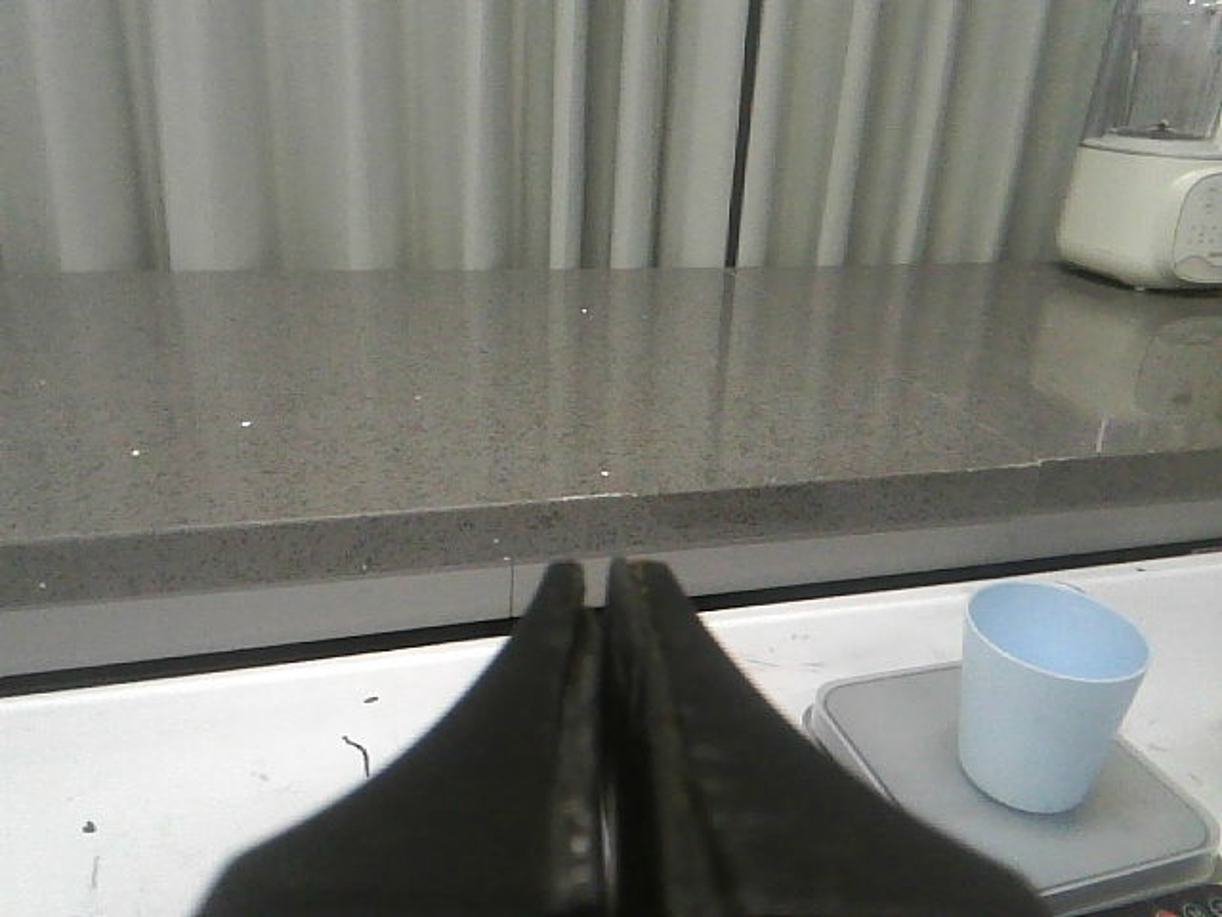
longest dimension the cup 0.102 m
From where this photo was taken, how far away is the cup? 0.404 m
